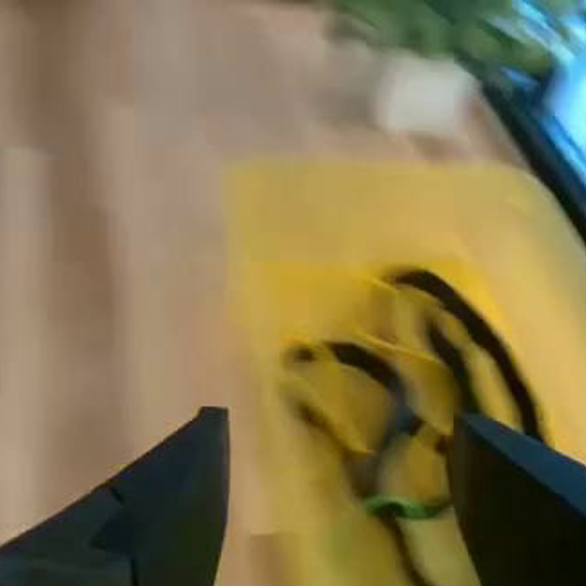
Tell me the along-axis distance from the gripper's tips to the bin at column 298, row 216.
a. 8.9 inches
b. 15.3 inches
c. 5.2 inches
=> a.
